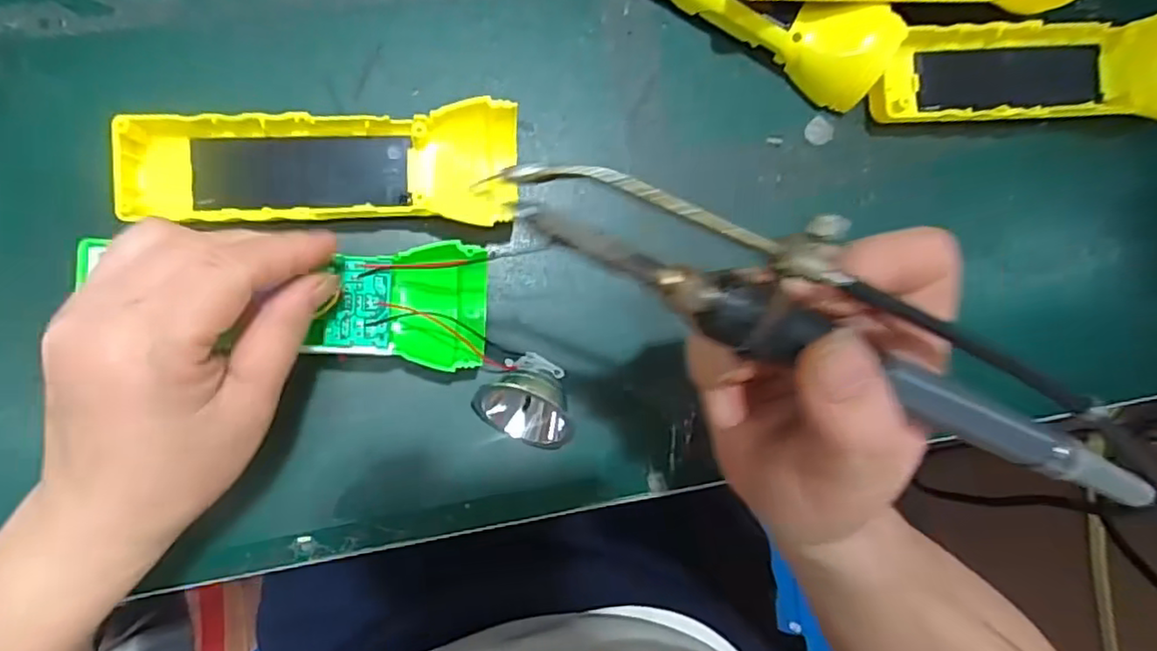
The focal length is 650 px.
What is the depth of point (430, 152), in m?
0.267
